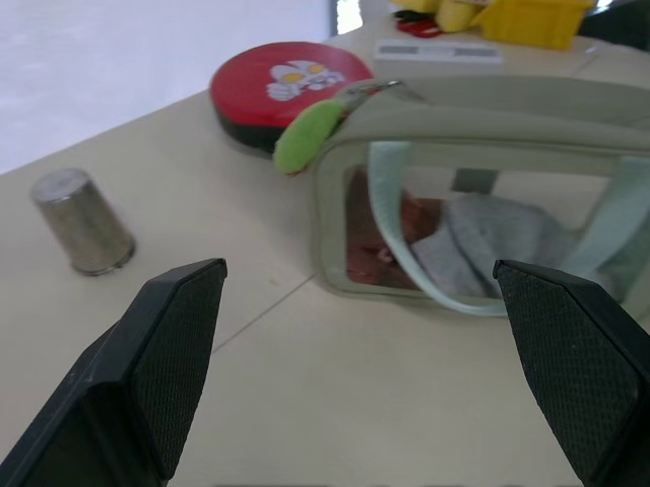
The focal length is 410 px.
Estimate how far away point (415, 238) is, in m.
0.31
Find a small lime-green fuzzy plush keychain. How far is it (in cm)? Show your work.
Pixel: (299, 144)
Edges: (280, 169), (334, 98)
Span in pixels = √((334 − 280)² + (169 − 98)²) = 89 px
True span ≈ 5.7 cm
Depth = focal length × true span ÷ span in pixels = 410 × 5.7 ÷ 89 = 26.3 cm
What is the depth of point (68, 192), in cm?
32.5
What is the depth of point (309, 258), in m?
0.38
